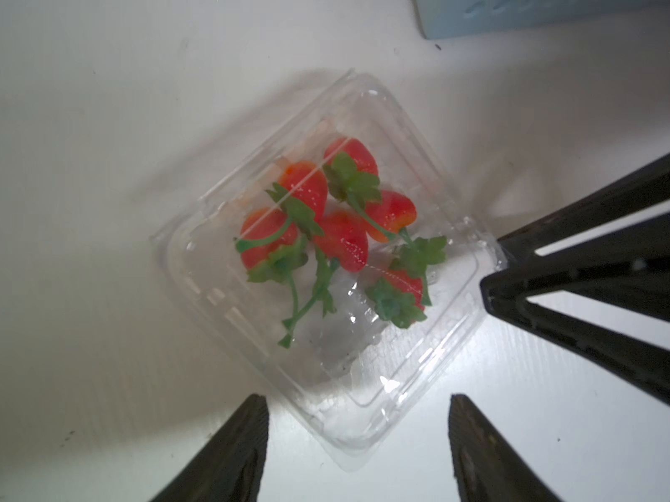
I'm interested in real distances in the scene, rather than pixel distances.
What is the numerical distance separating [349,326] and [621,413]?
0.185 meters

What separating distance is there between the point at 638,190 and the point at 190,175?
0.164 meters

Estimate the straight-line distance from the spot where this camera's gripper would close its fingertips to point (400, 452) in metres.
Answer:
0.076

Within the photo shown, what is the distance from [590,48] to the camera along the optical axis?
14.8cm

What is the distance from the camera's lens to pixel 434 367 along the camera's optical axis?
0.146 metres

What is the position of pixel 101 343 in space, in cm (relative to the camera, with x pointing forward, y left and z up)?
(12.9, 9.8, -3.7)

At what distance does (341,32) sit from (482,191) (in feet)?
0.333

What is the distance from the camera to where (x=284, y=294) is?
0.130 m

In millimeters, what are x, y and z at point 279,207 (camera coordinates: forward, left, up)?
(125, 23, 18)

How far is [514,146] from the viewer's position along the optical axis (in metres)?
0.144

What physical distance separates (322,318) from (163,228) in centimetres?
7.9

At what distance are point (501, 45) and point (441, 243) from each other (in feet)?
0.347

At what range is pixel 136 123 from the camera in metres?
0.126

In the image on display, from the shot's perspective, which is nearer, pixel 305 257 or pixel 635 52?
pixel 305 257

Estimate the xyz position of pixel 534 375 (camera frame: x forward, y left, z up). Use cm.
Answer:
(15.2, -11.5, -6.7)

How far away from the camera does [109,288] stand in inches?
5.02

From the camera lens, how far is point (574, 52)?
0.147m

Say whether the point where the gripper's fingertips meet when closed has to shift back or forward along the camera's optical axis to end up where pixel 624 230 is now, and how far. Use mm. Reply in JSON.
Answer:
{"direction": "back", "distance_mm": 23}

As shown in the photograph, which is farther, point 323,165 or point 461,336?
point 461,336

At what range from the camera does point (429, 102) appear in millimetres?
137

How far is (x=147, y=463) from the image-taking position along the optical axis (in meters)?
0.134

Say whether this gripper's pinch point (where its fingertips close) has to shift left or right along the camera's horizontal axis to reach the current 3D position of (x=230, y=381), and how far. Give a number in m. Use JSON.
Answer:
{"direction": "left", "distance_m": 0.057}

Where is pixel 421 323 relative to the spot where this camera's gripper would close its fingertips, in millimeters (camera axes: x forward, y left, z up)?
(46, -36, 15)

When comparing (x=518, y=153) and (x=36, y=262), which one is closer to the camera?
(x=36, y=262)

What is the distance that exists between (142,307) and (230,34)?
11.8 cm
